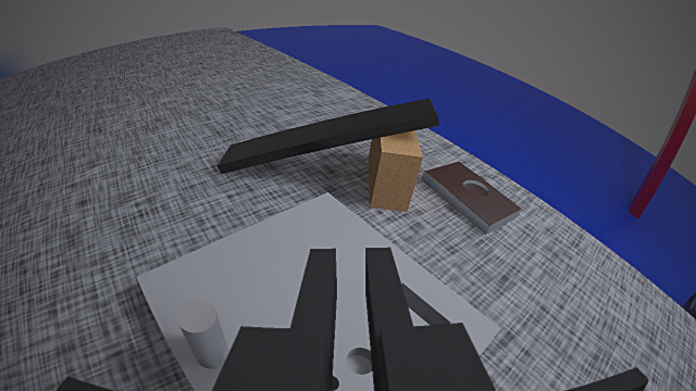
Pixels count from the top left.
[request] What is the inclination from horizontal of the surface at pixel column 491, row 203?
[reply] 0°
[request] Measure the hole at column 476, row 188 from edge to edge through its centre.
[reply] 1.2 inches
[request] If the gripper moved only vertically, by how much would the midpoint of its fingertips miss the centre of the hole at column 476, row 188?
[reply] 9.5 inches
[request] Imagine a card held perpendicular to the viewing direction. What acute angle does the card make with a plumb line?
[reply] 37°
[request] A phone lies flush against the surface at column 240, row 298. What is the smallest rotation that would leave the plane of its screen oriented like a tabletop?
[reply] 0°
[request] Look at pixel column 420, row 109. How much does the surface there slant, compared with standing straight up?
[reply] 68°
